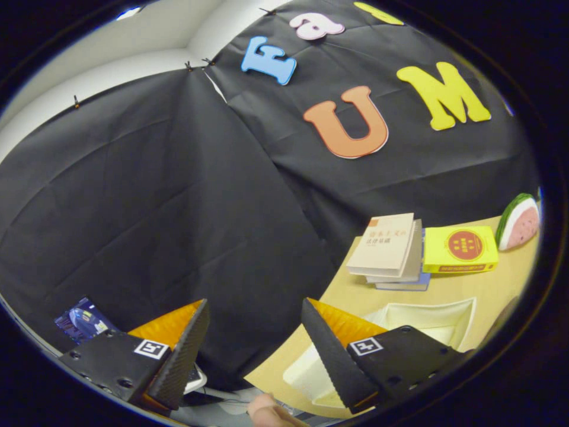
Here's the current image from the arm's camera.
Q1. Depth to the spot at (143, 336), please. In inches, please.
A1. The camera is 2.4 in from the spot at (143, 336).

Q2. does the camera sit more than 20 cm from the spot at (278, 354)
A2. Yes.

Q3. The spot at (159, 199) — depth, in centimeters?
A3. The camera is 66.4 cm from the spot at (159, 199).

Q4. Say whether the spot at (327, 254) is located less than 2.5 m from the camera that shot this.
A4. Yes.

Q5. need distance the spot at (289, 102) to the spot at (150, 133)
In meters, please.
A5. It comes to 0.676 m.

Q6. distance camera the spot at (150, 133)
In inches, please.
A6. 24.5 in.

